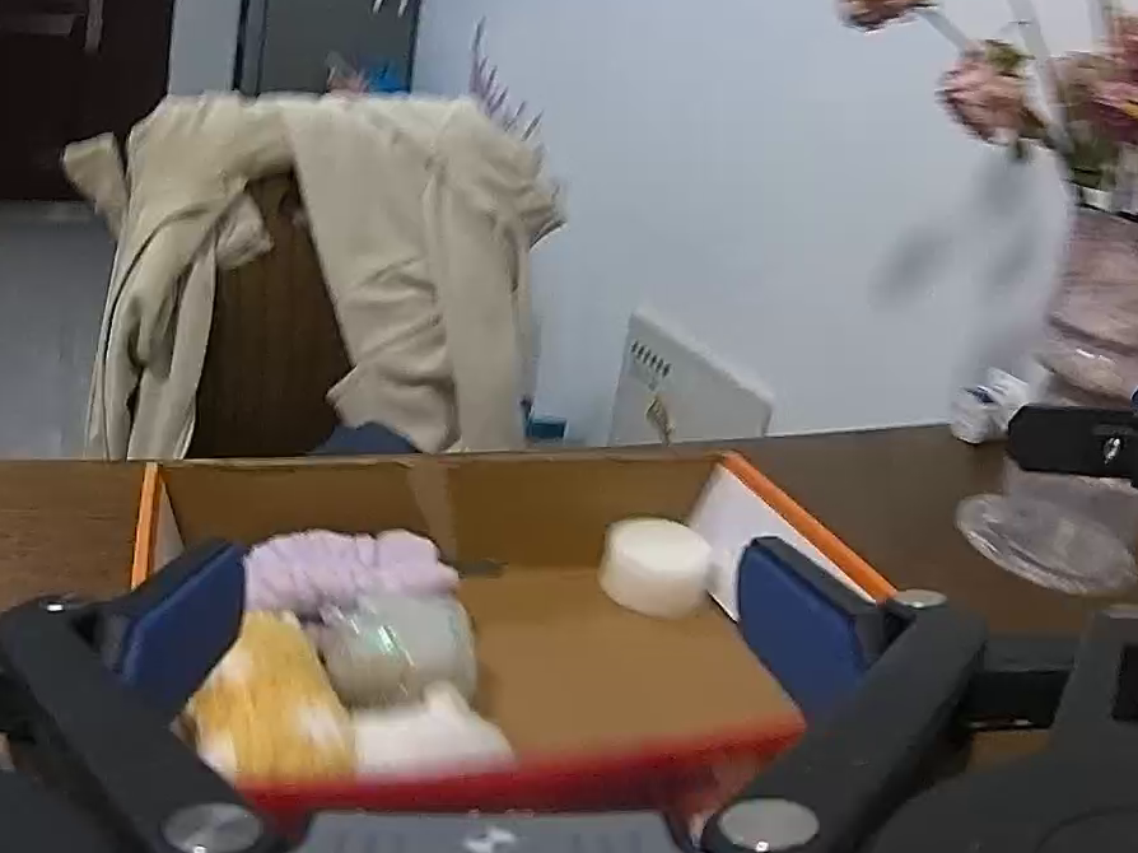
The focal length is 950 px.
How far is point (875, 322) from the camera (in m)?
1.129
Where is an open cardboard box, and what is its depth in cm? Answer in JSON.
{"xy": [768, 508], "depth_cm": 50.8}
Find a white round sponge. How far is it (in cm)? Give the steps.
Pixel: (660, 565)
Opposite edges: (601, 556), (711, 578)
Span in pixels = √((711 − 601)² + (578 − 556)²) = 112 px
Real span ≈ 6.2 cm
Distance = focal length × real span / span in pixels = 950 × 6.2 / 112 = 52.6 cm
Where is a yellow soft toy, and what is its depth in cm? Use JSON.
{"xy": [265, 693], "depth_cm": 31.5}
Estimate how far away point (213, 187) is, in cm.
106.7
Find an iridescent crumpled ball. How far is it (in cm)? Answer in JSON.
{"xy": [401, 642], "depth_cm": 37.3}
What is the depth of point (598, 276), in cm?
184.2
